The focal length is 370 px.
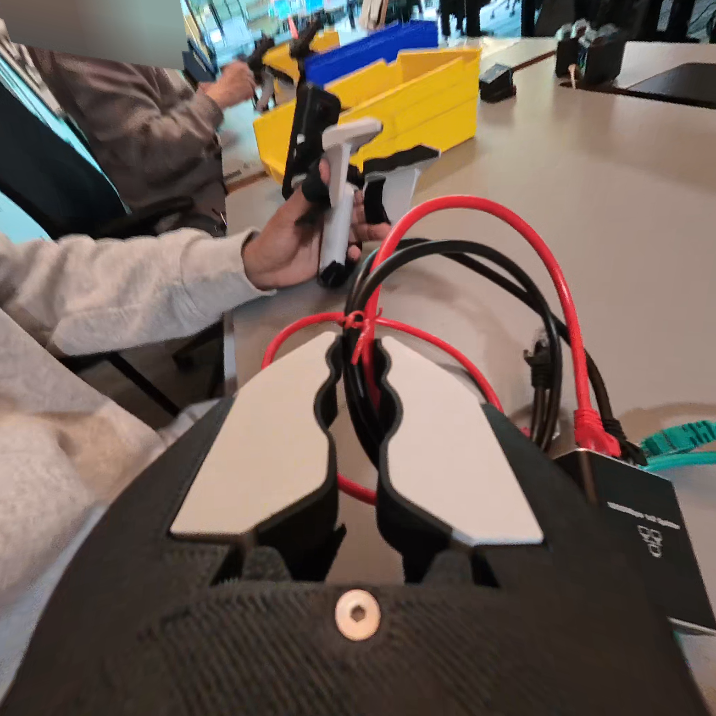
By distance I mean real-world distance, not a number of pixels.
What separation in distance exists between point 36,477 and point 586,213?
0.50m

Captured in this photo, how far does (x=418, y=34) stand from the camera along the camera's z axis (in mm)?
740

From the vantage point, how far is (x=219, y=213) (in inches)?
39.59

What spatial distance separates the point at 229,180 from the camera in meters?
0.73

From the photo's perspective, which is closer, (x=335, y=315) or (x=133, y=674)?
(x=133, y=674)

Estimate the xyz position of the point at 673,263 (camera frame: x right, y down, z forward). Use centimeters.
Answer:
(23.8, -7.2, 27.8)

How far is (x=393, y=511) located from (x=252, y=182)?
777 mm

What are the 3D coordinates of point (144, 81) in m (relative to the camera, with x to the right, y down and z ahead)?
(-0.487, -0.631, 0.850)

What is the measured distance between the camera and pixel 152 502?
6.9 cm

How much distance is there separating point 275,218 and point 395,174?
0.12 metres

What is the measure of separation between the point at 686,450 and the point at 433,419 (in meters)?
0.17

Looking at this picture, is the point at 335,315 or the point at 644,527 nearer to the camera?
the point at 644,527

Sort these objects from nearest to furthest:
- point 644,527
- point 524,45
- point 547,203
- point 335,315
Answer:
point 644,527, point 335,315, point 547,203, point 524,45

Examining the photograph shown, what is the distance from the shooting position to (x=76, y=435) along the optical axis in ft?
1.11

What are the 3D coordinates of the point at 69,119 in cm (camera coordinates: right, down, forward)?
(-64.9, -53.6, 83.9)

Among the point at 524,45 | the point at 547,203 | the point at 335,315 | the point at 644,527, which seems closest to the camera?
the point at 644,527

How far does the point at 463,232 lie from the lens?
1.273 feet

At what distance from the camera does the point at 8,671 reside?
197 mm

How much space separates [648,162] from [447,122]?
0.26 meters

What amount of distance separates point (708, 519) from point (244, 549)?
21.4 centimetres

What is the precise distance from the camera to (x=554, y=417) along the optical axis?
0.18 metres

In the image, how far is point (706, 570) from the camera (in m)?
0.16
